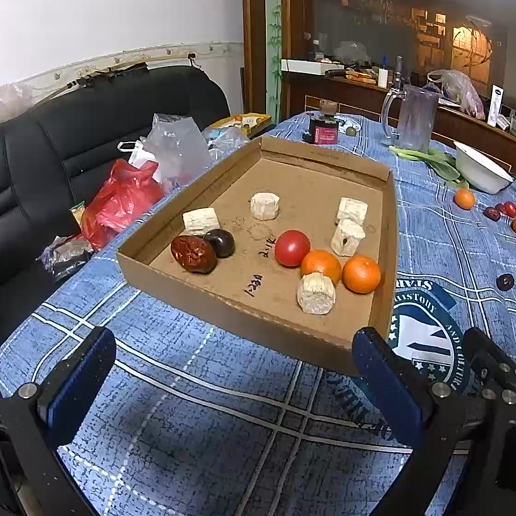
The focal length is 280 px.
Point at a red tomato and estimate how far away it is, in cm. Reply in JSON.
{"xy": [293, 244], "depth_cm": 22.7}
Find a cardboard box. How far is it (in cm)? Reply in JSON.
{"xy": [308, 178], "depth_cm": 37.6}
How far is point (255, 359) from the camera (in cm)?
18.0
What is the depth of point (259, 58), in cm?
130.1
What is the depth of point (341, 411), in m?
0.145
